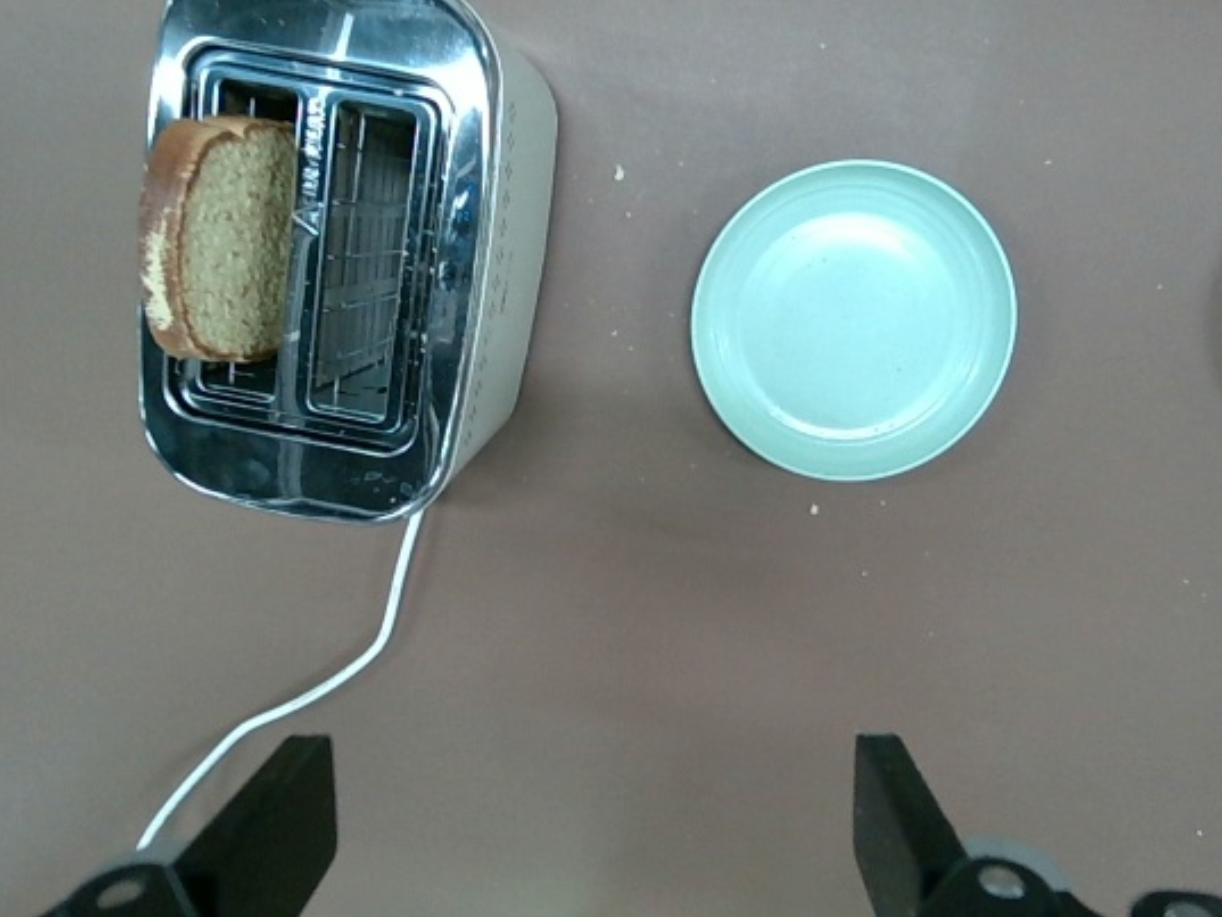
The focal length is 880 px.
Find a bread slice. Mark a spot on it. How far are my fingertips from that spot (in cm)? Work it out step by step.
Where the fingertips would meet: pixel (598, 752), depth ≈ 16.4 cm
Bread slice: pixel (219, 171), depth ≈ 35.7 cm
Ahead = object depth - fingertip depth = 35.7 - 16.4 = 19.3 cm
Right of the fingertips ≈ -16.7 cm
Down from the fingertips ≈ -16.3 cm
Straight-line distance = √(ahead² + right² + down²) = √(19.3² + (-16.7)² + (-16.3)²) = 30.3 cm
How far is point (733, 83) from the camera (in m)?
0.537
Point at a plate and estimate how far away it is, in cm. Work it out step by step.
Position in the image: (856, 290)
Opposite edges: (692, 319), (1016, 319)
Apparent span = 1016 - 692 = 324 px
Physical span ≈ 19.9 cm
Distance from the camera = focal length × physical span / apparent span = 880 × 19.9 / 324 = 54.0 cm
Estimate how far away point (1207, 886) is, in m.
0.647
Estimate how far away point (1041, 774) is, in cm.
63.2
